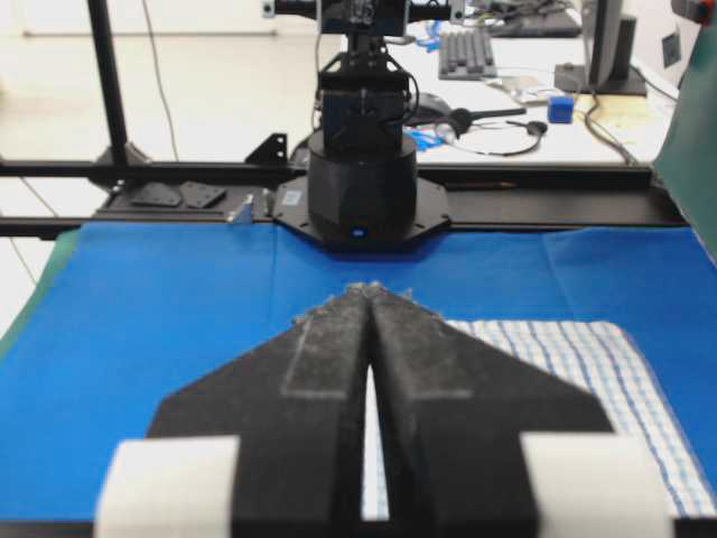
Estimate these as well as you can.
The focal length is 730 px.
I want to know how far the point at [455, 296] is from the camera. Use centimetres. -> Depth: 62.5 centimetres.
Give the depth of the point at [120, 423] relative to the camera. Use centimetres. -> 49.5 centimetres from the camera.
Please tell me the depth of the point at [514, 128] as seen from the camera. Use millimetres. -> About 1054 millimetres.
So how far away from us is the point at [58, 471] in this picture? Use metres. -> About 0.458 metres from the camera.
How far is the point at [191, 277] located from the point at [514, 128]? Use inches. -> Best guess: 23.3 inches.
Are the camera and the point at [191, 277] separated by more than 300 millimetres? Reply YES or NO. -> YES
